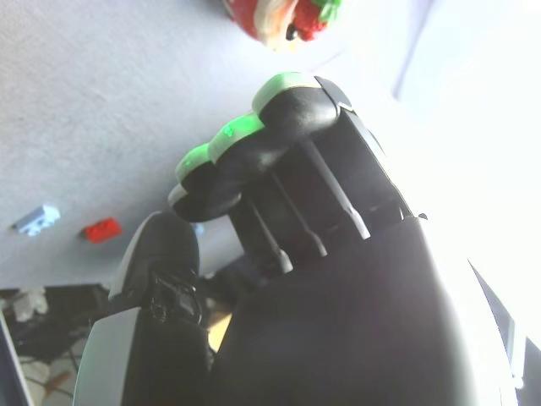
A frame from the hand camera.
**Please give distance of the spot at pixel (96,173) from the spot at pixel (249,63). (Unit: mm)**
Approximately 170 mm.

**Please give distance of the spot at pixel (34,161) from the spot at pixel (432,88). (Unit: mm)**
Approximately 453 mm.

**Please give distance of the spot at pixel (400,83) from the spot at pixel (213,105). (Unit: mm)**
Approximately 311 mm.

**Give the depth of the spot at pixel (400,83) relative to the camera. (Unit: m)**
About 0.428 m from the camera.

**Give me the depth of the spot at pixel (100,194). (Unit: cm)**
27.9 cm or so.

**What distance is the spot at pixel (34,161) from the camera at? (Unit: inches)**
8.1 in from the camera.

